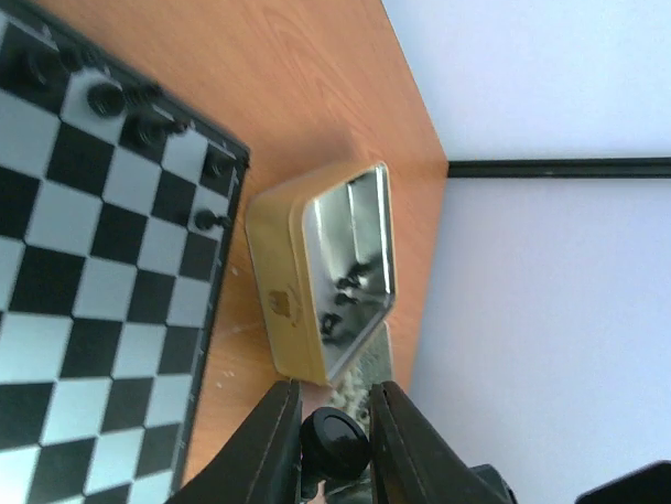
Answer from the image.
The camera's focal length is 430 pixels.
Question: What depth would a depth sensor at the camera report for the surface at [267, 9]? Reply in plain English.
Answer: Somewhere near 366 mm.

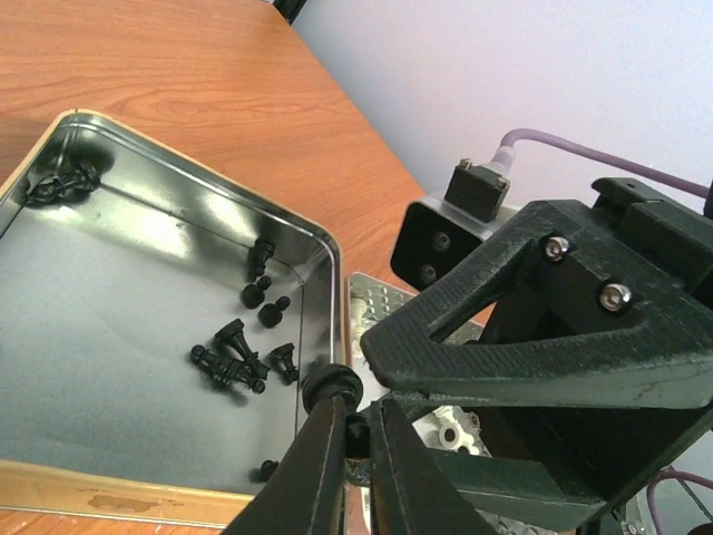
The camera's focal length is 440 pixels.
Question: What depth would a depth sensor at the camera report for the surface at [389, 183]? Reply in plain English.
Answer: Somewhere near 541 mm.

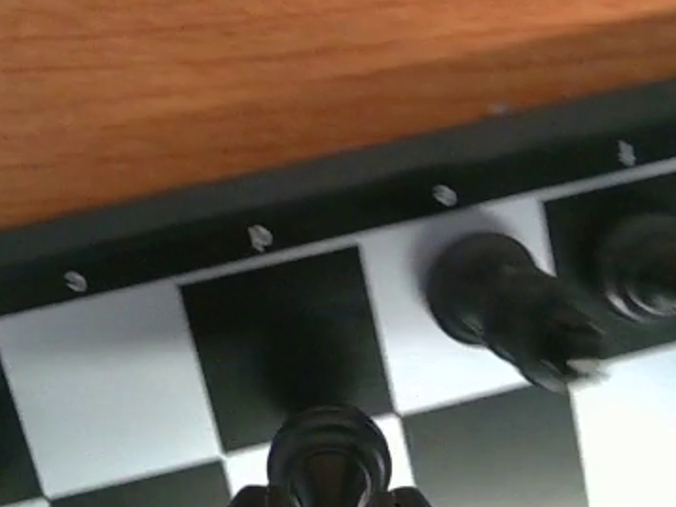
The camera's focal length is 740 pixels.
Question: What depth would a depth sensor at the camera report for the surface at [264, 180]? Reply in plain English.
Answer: Somewhere near 123 mm.

